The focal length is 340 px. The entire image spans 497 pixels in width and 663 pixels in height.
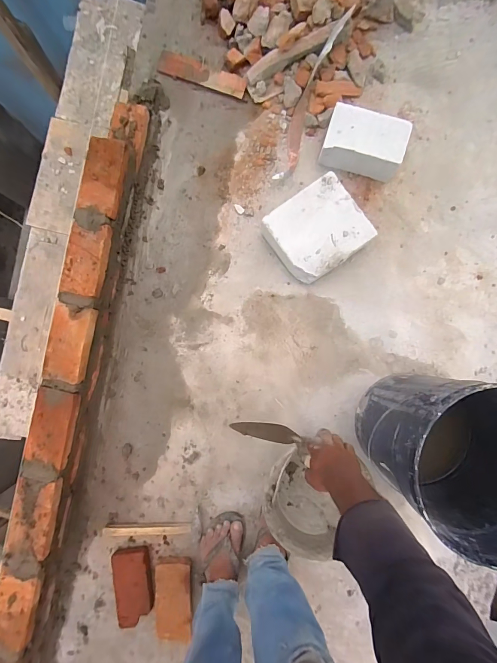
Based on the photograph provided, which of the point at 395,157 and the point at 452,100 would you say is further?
the point at 452,100

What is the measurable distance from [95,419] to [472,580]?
106.1 cm

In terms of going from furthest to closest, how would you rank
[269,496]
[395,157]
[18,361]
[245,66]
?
[18,361] → [245,66] → [395,157] → [269,496]

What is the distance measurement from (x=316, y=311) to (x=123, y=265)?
540 mm

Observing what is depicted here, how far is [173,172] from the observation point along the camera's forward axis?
953 millimetres

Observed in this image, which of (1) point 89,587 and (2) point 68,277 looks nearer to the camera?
(2) point 68,277

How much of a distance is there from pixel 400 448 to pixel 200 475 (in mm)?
526

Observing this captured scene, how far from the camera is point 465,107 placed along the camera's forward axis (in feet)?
3.054

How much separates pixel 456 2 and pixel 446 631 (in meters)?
1.394

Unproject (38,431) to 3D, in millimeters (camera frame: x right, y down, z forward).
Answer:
(-491, 233, 792)

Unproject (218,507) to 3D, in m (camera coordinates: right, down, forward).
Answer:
(-0.081, 0.470, 0.903)

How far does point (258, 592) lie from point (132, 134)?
1160mm

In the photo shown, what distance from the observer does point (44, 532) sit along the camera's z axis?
2.596 feet

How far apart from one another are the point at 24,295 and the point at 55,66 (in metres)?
1.570

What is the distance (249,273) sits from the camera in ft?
3.086

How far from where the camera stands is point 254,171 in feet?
3.101

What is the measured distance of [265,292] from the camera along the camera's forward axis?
3.087 feet

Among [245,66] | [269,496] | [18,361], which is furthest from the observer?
[18,361]

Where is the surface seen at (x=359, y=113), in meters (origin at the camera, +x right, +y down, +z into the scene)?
(0.278, -0.544, 0.846)

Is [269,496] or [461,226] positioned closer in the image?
[269,496]

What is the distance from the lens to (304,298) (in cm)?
93.4

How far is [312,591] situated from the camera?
89.0cm

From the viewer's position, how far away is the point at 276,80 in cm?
92.5
